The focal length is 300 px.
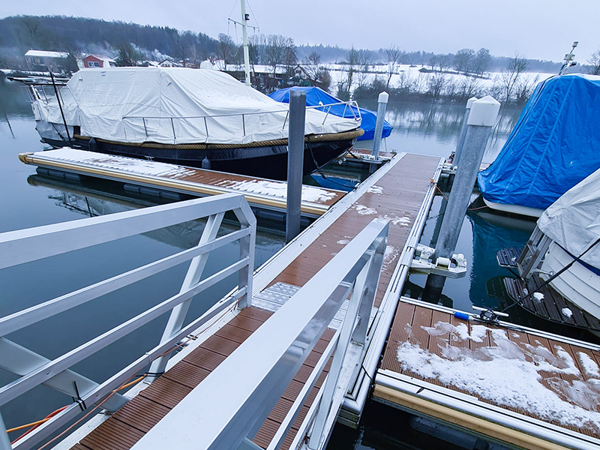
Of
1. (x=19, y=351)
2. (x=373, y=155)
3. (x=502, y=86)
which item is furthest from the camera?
(x=502, y=86)

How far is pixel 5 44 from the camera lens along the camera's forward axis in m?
50.8

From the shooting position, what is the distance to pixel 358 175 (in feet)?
31.3

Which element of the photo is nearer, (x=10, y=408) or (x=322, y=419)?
(x=322, y=419)

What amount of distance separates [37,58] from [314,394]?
6997cm

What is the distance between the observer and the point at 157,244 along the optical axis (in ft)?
16.0

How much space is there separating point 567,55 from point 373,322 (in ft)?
26.1

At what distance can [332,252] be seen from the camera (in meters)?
3.55

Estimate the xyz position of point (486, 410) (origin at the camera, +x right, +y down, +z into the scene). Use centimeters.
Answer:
(112, 111, 177)

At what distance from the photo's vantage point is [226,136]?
6.57 m

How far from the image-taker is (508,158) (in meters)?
6.17

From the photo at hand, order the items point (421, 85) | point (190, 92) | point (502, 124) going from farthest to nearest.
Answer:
point (421, 85) > point (502, 124) > point (190, 92)

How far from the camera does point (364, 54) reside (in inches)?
2190

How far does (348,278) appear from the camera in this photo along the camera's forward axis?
39.3 inches

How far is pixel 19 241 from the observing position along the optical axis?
88cm

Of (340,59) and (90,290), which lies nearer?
(90,290)

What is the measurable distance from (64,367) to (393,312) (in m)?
2.21

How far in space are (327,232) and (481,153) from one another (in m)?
1.99

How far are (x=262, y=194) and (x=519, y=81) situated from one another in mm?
39909

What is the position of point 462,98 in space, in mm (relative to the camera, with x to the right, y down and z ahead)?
(17402, -13544, 31750)

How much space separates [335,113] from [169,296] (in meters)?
8.34

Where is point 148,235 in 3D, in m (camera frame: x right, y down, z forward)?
(-2.61, 0.17, 5.09)
